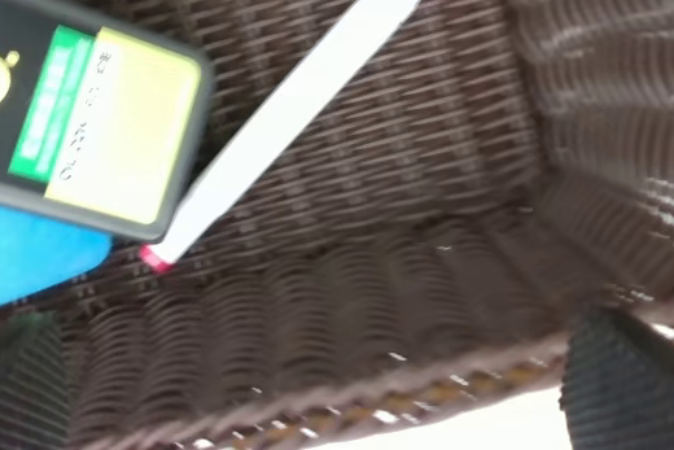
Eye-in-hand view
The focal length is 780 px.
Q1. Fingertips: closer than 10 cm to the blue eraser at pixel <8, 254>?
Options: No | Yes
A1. No

